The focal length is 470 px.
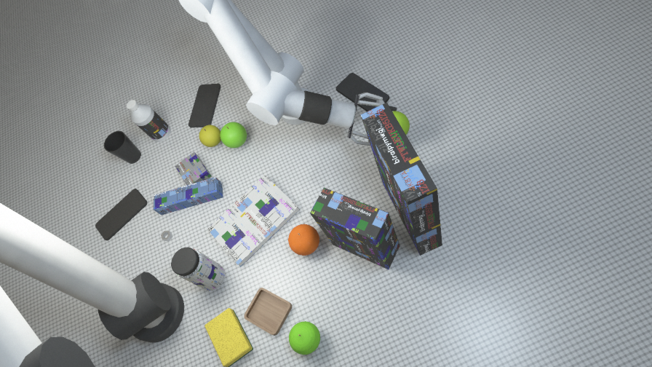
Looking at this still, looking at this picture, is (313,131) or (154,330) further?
(313,131)

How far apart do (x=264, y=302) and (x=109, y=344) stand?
0.424 m

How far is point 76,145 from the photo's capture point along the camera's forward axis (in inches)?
60.21

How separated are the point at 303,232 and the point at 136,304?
16.10 inches

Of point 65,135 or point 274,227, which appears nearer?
point 274,227

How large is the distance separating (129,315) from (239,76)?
790 mm

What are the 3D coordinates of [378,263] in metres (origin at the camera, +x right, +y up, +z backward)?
(0.123, -0.188, -1.087)

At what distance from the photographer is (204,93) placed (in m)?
1.475

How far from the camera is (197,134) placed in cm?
142.0

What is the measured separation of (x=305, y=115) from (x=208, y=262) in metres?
0.418

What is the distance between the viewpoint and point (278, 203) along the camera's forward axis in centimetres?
122.2

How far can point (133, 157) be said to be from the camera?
1.410 meters

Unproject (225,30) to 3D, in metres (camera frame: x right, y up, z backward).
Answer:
(-0.222, 0.341, -1.036)

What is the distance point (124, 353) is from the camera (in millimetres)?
1167

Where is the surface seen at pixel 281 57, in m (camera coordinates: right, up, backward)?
(-0.114, 0.327, -1.207)

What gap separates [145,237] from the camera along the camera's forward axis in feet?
4.272

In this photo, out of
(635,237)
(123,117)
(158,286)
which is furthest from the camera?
(123,117)

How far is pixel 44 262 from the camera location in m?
0.854

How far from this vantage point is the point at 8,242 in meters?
0.793

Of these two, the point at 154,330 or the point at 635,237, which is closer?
the point at 635,237

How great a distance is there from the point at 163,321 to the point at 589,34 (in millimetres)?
1321

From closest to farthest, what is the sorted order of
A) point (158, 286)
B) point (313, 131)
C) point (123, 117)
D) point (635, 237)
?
point (635, 237) → point (158, 286) → point (313, 131) → point (123, 117)

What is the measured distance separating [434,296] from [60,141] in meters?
1.298
